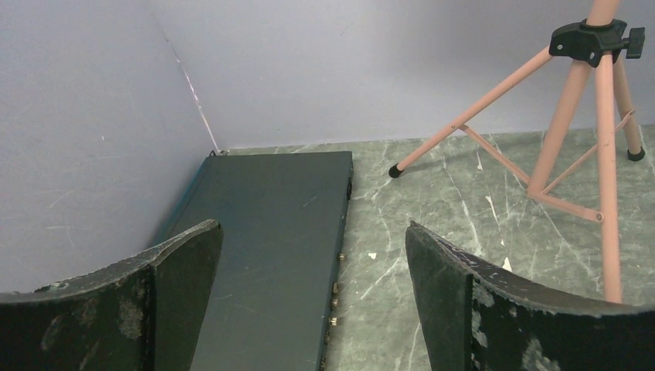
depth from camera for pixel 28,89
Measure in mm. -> 365 mm.
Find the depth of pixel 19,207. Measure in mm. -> 352 mm.
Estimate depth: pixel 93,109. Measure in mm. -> 444 mm.
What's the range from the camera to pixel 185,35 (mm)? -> 592 mm.
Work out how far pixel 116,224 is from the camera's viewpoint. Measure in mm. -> 472 mm.
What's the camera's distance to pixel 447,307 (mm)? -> 97 mm.
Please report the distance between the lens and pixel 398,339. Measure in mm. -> 396 mm.
